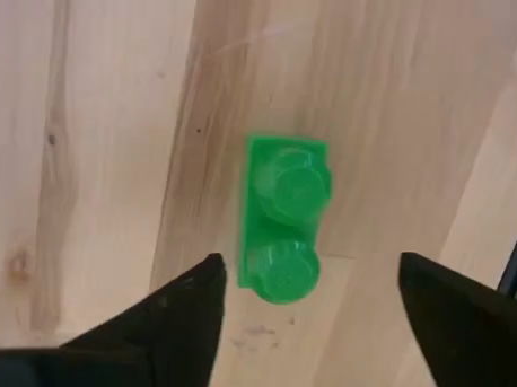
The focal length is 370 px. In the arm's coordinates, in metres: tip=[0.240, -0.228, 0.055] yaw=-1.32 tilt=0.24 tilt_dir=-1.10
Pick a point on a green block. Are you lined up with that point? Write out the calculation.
Green block: pixel (287, 176)
Spot straight below the gripper: (292, 242)
Offset right in the image ≈ -0.003 m
Offset up in the image ≈ 0.025 m
Image right, in the arm's axes = (cos(yaw), sin(yaw)) = (cos(-1.32), sin(-1.32)) = (0.248, -0.969)
Image up, in the arm's axes = (-sin(yaw), cos(yaw)) = (0.969, 0.248)
Move = offset right * image right + offset up * image up = -0.003 * (0.248, -0.969) + 0.025 * (0.969, 0.248) = (0.023, 0.009) m
Goal = tip + move = (0.240, -0.228) + (0.023, 0.009) = (0.263, -0.219) m
Length of the move = sqrt(0.023^2 + 0.009^2) = 0.025 m
Lined up (within 0.02 m)? 0.025 >= 0.02, so no
